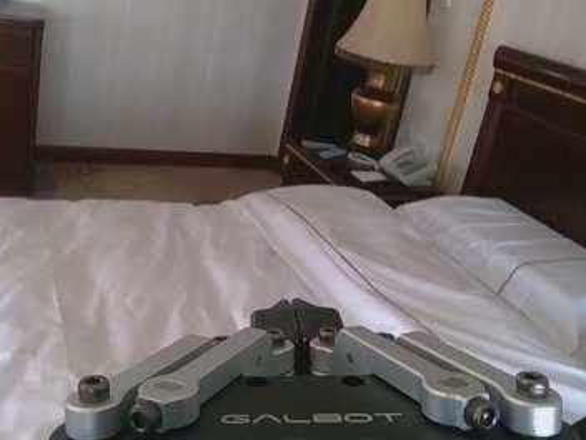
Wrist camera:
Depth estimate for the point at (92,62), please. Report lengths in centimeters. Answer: 351.6 centimeters.
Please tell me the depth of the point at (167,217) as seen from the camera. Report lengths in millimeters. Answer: 1867 millimeters.
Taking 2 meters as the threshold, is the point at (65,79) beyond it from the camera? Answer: Yes.
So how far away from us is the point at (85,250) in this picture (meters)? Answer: 1.577 meters.
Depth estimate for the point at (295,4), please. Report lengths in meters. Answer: 3.846 meters.
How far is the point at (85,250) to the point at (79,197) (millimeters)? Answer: 1753 millimeters.
